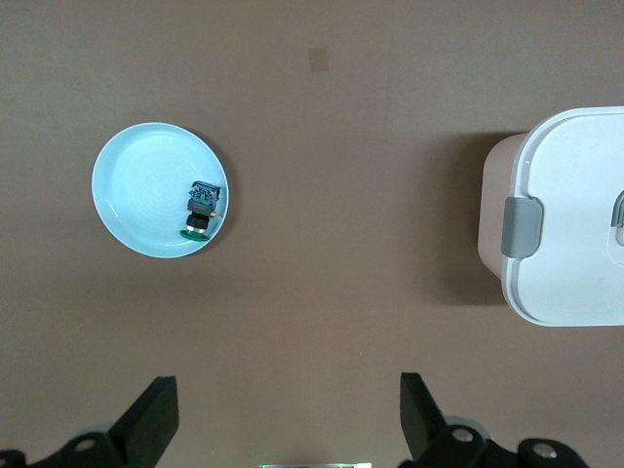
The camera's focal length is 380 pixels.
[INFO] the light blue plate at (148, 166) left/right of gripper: Left.
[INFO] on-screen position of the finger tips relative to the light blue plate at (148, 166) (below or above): Below.
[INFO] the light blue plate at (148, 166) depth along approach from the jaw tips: 36.6 centimetres.
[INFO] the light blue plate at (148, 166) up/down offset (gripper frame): 13.0 centimetres up.
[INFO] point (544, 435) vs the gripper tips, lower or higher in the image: Lower.
